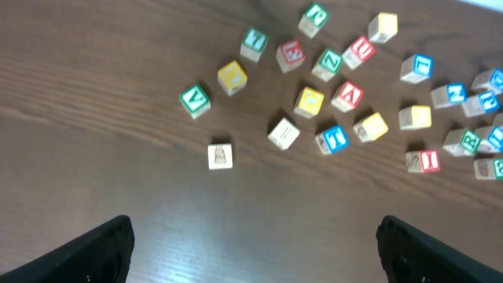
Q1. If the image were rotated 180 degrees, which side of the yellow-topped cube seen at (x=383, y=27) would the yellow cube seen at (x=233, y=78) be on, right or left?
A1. Right.

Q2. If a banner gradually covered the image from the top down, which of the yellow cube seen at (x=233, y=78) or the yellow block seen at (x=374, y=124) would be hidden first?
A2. The yellow cube.

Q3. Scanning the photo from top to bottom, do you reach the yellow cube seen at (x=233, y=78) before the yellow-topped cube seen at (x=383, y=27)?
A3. No.

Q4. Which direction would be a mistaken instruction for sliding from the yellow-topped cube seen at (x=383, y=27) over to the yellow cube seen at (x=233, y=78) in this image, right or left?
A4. Right.

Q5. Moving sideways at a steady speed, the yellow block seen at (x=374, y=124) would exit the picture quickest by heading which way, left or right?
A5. Right.

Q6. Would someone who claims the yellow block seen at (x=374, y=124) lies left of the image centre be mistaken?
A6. Yes.

